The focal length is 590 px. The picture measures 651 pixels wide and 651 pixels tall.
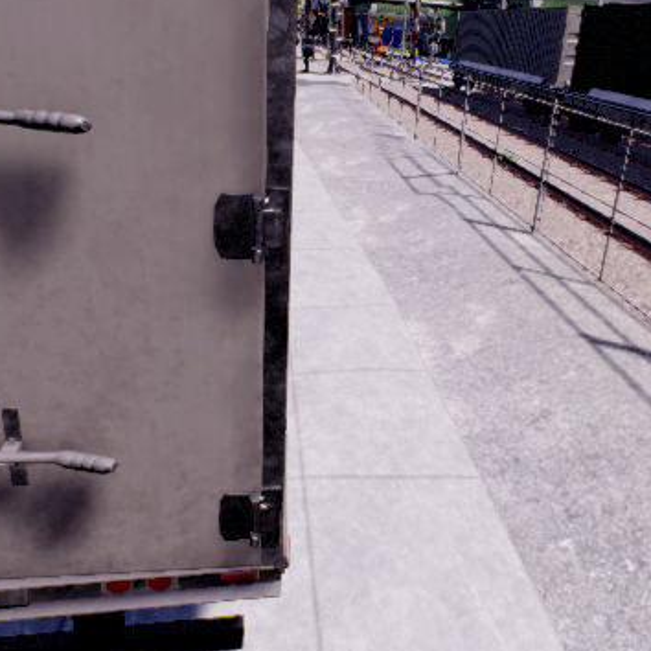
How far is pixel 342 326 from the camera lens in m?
6.20

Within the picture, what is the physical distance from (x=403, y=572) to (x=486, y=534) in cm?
61

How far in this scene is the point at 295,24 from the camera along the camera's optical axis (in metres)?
1.52

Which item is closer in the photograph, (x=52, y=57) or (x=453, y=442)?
(x=52, y=57)

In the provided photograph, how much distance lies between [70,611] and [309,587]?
145cm

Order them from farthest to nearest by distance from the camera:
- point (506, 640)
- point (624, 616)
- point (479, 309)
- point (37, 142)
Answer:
1. point (479, 309)
2. point (624, 616)
3. point (506, 640)
4. point (37, 142)

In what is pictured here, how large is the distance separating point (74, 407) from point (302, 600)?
1985 millimetres

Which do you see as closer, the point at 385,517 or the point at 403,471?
the point at 385,517

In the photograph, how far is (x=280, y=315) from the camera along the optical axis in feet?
6.39

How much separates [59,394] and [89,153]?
81 cm

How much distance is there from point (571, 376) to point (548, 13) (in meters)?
17.8

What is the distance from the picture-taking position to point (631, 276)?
7678 millimetres

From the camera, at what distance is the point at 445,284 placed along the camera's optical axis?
8225mm

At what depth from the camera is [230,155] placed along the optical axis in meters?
1.70

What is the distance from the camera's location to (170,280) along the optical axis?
6.19ft

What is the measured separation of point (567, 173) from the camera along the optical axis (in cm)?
1300

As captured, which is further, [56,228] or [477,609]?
[477,609]

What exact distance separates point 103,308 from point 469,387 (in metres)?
4.77

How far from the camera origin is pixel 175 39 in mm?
1542

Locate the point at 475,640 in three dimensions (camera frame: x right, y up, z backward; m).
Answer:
(0.80, -1.58, -3.30)

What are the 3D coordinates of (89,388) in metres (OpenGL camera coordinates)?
(-0.75, -0.18, -2.06)

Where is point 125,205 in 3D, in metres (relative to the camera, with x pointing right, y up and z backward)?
(-0.58, 0.37, -1.77)

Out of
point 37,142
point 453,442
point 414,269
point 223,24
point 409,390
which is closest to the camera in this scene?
point 223,24
